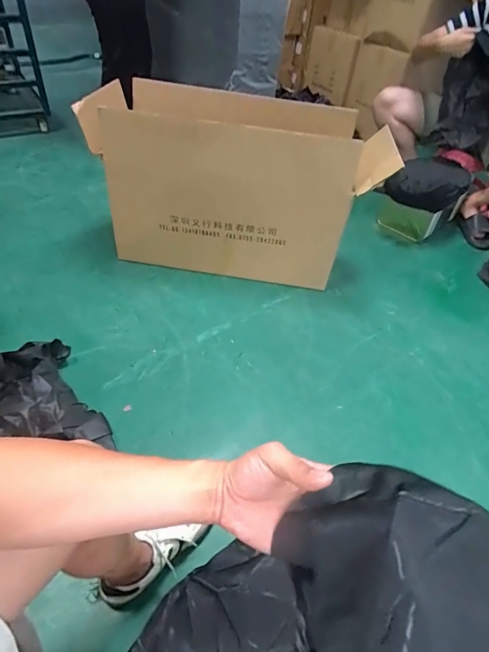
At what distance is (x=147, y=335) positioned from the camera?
1.253m

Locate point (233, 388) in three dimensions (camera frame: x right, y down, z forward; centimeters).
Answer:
(-3.2, 17.6, 113.7)

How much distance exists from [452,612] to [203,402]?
85.3 centimetres

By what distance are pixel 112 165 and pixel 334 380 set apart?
0.949 meters

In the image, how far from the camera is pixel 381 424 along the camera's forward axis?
1.094m

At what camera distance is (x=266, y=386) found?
1.155 m

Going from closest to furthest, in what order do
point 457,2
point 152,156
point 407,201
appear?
point 152,156, point 407,201, point 457,2

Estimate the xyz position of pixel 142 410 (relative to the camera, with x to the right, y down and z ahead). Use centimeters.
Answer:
(-27.1, 22.4, 108.1)

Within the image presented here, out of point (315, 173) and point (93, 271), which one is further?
point (93, 271)

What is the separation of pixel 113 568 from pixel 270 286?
40.43 inches

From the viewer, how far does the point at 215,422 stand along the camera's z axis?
1.067 m

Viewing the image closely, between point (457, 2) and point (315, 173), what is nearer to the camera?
point (315, 173)

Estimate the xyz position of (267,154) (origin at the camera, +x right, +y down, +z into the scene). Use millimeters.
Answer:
(68, -501, 1188)

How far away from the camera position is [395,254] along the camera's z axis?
1638 mm

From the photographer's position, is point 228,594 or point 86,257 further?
point 86,257

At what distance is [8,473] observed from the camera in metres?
0.350

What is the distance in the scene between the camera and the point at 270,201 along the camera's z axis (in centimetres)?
126.1

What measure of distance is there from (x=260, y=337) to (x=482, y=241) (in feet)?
3.842

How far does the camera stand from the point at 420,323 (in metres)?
1.414

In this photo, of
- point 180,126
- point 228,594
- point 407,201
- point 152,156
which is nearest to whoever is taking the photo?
point 228,594

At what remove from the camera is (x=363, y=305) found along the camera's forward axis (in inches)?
56.38

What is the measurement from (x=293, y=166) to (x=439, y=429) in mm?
855

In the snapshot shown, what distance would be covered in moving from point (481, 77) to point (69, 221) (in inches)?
65.22
